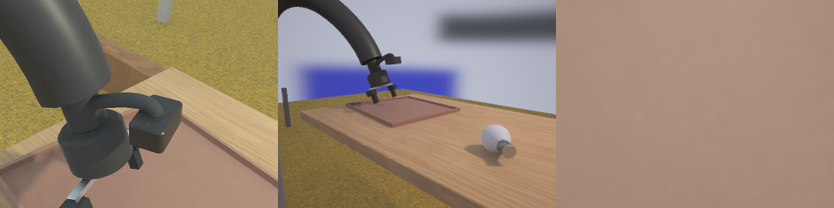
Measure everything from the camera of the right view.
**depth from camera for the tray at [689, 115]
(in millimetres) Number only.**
160

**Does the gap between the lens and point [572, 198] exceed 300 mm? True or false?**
false

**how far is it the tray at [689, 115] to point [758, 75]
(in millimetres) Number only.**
36

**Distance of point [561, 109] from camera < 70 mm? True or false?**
false

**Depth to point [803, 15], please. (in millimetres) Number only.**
163

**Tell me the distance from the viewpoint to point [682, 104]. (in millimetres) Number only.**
161

